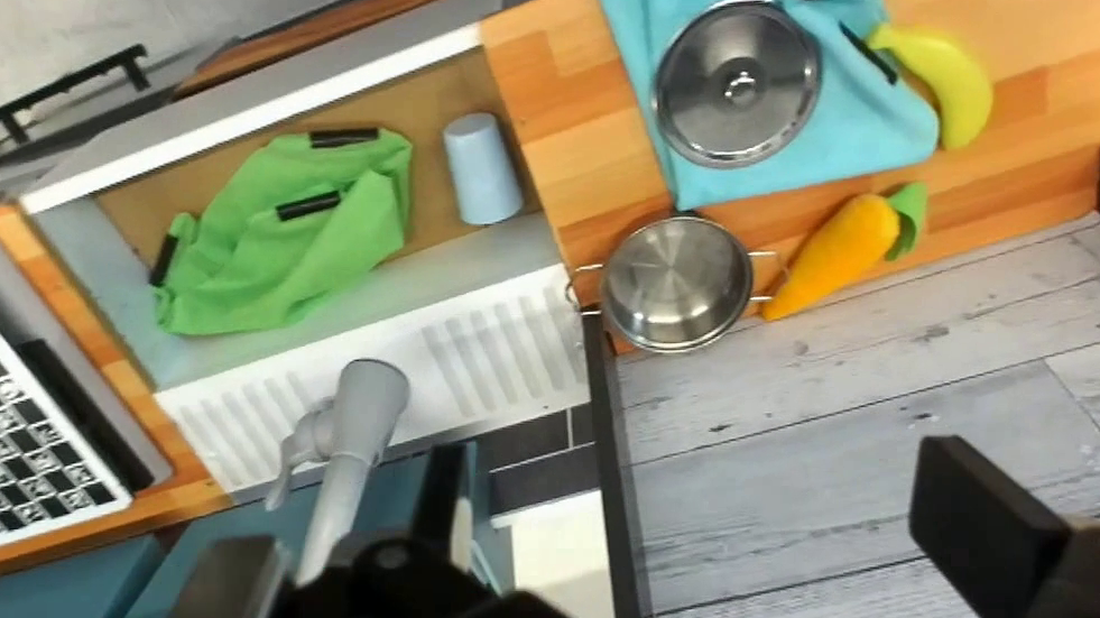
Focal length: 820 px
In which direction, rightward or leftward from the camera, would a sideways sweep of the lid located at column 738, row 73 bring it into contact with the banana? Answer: rightward
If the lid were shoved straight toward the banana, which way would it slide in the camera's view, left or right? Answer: right
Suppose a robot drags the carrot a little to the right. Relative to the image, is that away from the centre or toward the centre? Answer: away from the centre
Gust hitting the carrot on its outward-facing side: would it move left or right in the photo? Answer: left
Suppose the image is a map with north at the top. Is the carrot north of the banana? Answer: no
